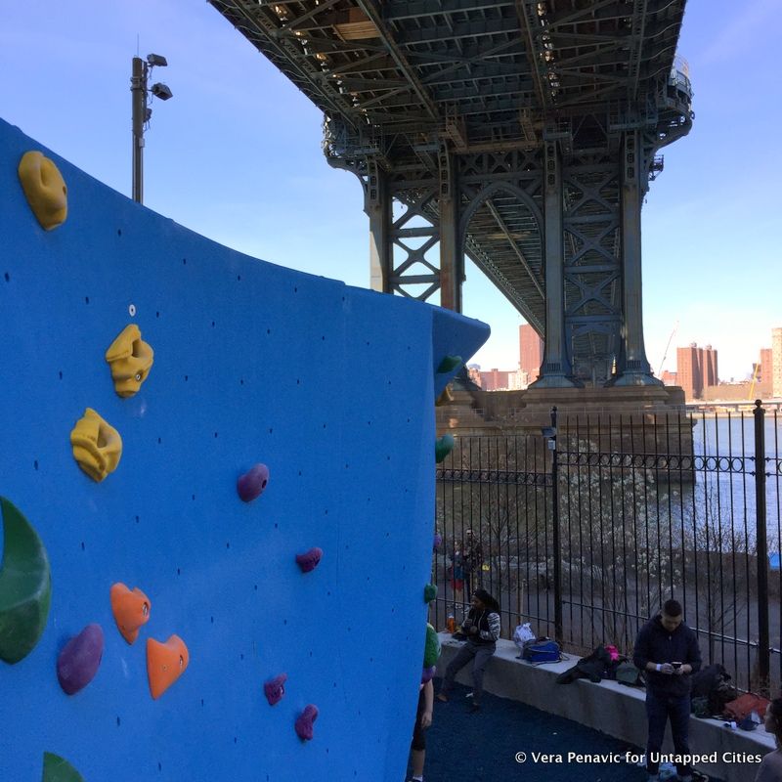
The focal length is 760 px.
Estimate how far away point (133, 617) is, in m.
2.47
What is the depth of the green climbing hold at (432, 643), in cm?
538.7
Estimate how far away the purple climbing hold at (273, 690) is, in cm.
341.2
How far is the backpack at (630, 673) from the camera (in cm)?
750.8
